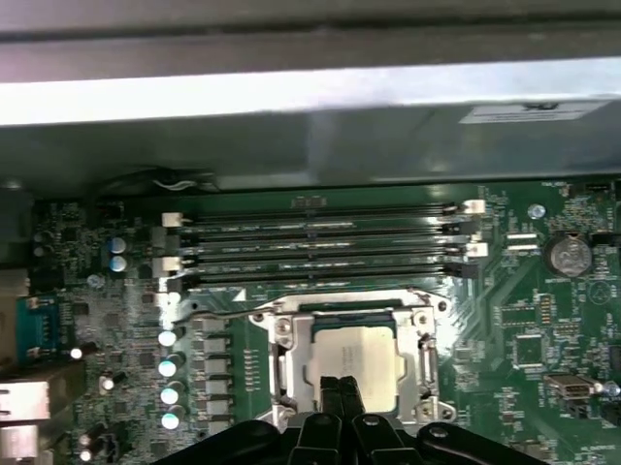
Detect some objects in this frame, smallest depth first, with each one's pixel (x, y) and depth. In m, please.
- cylindrical capacitor: [111, 383]; 0.183 m
- cylindrical capacitor: [81, 351]; 0.183 m
- cylindrical capacitor: [97, 446]; 0.185 m
- cylindrical capacitor: [117, 263]; 0.186 m
- cylindrical capacitor: [169, 366]; 0.187 m
- cylindrical capacitor: [172, 393]; 0.187 m
- cylindrical capacitor: [116, 245]; 0.187 m
- cylindrical capacitor: [166, 338]; 0.187 m
- cylindrical capacitor: [96, 431]; 0.187 m
- cylindrical capacitor: [176, 414]; 0.188 m
- cylindrical capacitor: [41, 251]; 0.190 m
- metal CPU socket bracket: [291, 323]; 0.190 m
- green motherboard: [165, 289]; 0.194 m

